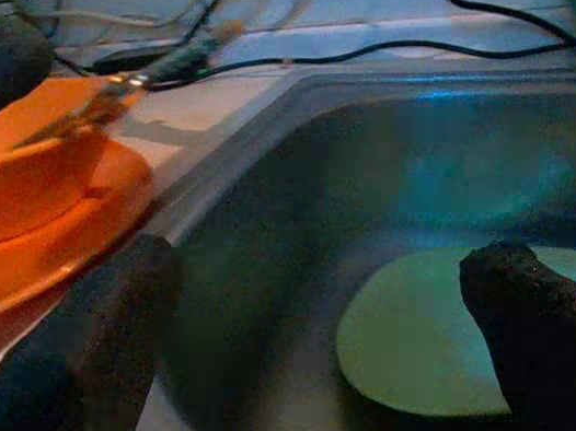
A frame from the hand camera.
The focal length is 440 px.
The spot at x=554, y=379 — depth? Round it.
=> That's 0.07 m.
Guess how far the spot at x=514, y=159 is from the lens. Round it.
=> Estimated at 0.39 m.
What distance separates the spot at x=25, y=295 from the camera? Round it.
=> 0.18 m from the camera.
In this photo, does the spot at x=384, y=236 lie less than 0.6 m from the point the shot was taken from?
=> yep
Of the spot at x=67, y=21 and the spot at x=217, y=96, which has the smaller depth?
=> The spot at x=217, y=96 is closest.
